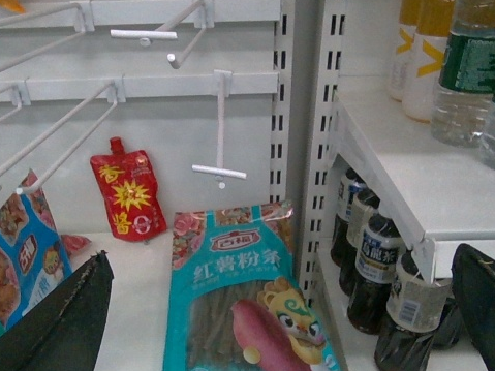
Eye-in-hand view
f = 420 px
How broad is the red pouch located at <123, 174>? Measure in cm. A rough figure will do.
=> About 9 centimeters
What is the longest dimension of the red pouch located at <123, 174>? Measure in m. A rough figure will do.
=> About 0.18 meters
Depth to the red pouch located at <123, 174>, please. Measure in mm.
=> About 649 millimeters
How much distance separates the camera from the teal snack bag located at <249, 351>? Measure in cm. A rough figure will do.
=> About 45 centimeters
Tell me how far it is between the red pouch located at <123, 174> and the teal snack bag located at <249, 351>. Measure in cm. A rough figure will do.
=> About 34 centimeters
